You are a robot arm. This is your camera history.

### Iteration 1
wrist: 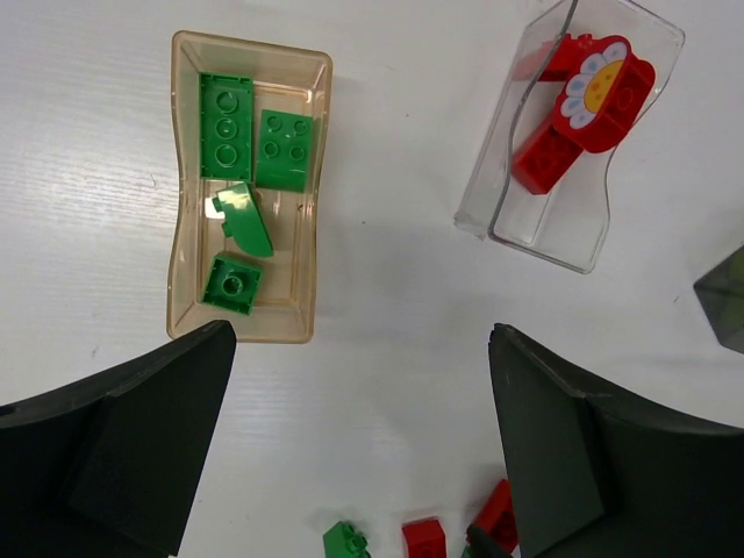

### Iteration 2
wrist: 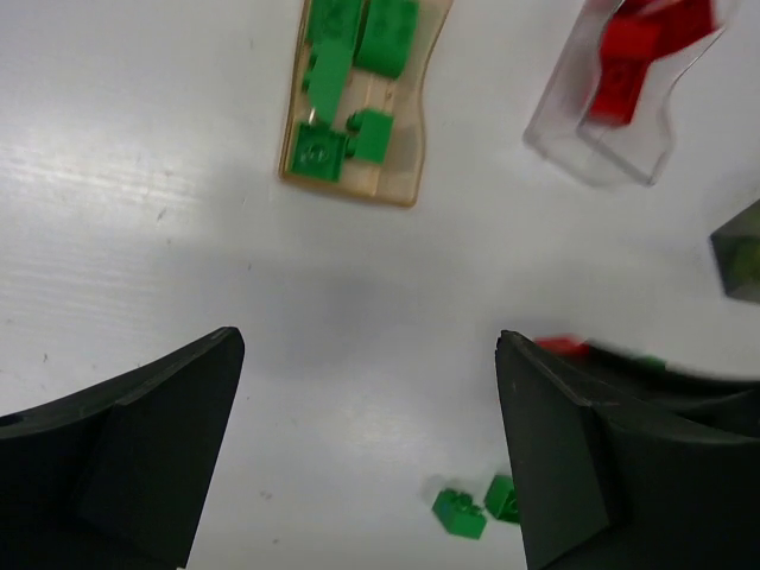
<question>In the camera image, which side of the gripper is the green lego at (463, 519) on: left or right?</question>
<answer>right</answer>
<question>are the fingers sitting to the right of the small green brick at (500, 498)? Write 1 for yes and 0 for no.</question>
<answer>0</answer>
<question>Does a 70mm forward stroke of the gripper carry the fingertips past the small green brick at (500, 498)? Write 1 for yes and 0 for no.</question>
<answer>1</answer>
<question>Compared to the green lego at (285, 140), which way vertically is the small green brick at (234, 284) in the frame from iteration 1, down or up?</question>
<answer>down</answer>
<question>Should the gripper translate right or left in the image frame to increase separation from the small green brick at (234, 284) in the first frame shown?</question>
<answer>right</answer>
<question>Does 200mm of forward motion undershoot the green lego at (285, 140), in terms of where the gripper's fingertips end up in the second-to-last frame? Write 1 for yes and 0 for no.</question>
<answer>0</answer>
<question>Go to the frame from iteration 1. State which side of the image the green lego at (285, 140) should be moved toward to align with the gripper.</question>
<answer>right</answer>
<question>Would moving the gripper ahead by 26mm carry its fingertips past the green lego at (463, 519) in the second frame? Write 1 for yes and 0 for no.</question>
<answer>1</answer>
